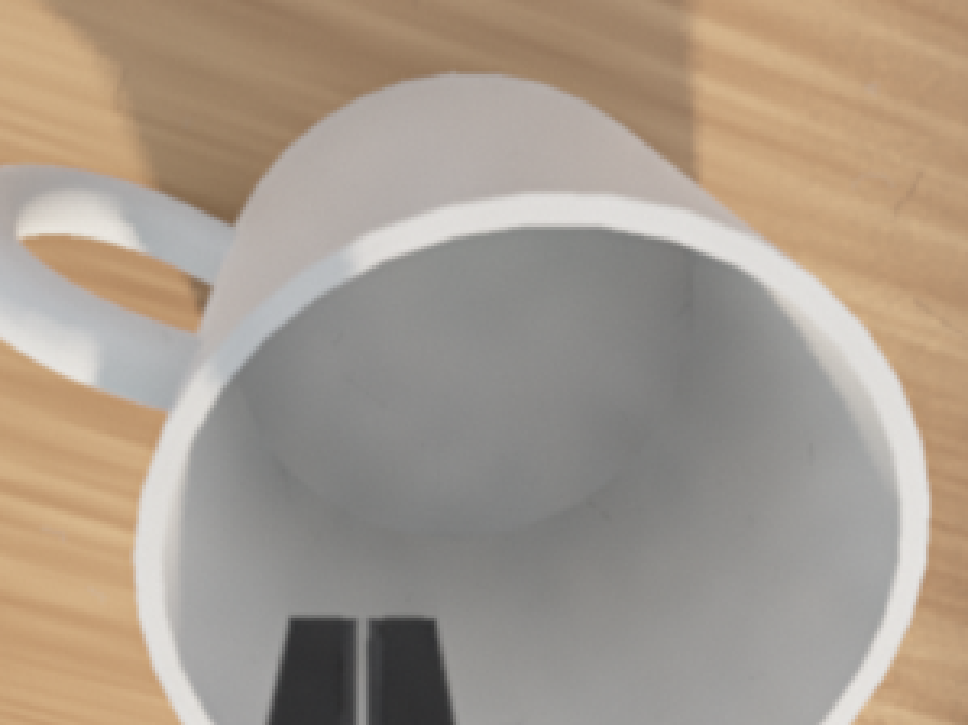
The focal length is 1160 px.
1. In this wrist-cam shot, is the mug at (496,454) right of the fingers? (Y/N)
Y
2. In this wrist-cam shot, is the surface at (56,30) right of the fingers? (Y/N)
N
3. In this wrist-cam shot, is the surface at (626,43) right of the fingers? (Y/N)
Y
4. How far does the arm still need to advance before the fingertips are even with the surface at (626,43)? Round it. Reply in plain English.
The surface at (626,43) lies ahead of the gripper tips, along the gripper axis, by 11cm.
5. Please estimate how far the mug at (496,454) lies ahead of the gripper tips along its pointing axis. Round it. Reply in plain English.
The mug at (496,454) lies ahead of the gripper tips, along the gripper axis, by 11cm.
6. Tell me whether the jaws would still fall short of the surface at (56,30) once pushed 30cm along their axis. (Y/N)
N
